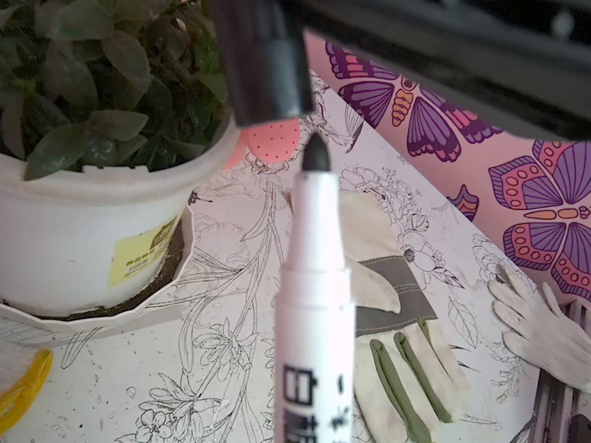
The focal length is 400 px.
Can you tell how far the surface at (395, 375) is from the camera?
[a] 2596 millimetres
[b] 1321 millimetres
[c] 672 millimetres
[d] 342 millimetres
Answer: d
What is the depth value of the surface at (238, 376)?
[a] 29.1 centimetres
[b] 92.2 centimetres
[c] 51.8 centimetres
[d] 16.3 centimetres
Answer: a
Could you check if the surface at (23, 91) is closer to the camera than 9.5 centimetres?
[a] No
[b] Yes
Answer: a
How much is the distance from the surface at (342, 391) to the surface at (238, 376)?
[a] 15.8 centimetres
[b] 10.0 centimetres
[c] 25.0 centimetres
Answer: c
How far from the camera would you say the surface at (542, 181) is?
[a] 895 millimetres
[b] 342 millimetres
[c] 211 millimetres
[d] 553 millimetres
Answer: d
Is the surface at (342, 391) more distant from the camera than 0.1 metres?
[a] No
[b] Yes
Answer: a
